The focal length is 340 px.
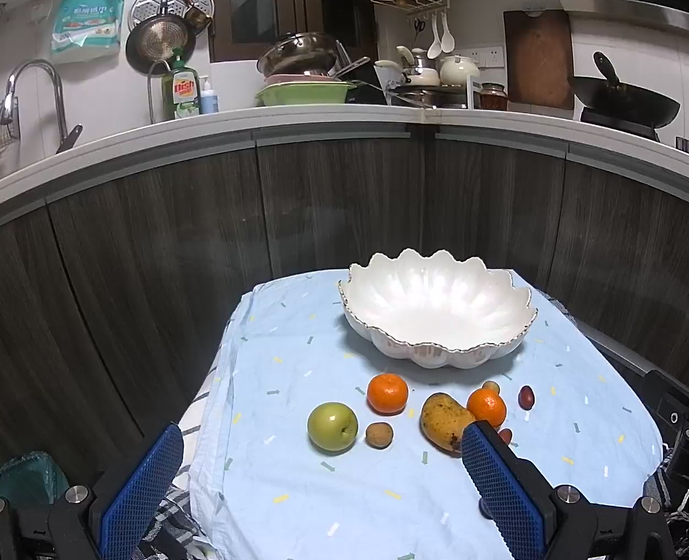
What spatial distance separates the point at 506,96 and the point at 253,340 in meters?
1.160

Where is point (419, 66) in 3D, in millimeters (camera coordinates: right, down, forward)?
(310, -875, 1159)

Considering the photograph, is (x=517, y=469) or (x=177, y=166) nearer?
(x=517, y=469)

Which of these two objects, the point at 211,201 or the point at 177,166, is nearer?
the point at 177,166

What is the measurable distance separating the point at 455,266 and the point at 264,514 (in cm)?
48.4

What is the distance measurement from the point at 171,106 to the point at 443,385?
3.291 feet

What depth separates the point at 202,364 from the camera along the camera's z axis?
2.211ft

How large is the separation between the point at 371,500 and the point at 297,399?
0.152 meters

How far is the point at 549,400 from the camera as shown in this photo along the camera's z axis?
13.47 inches

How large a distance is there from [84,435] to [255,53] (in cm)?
127.7

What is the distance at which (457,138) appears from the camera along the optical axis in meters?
0.726

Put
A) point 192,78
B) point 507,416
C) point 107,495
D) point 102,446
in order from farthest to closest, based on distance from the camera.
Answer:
point 192,78 > point 102,446 > point 507,416 > point 107,495

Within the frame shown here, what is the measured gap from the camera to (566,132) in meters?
0.484

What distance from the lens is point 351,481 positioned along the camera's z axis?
26.7cm

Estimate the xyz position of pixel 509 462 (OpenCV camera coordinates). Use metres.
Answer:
(0.047, 0.048, 0.076)

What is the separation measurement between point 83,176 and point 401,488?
0.628m

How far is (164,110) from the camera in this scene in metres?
0.848

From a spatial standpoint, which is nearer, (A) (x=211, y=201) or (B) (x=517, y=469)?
(B) (x=517, y=469)

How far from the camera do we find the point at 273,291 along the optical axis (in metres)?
0.606

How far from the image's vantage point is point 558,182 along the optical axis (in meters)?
0.550

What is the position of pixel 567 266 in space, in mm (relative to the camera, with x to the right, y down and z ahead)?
(450, -42, 580)

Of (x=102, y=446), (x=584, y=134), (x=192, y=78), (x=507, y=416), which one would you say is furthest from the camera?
(x=192, y=78)

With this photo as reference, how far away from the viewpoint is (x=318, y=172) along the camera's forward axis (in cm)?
68.7
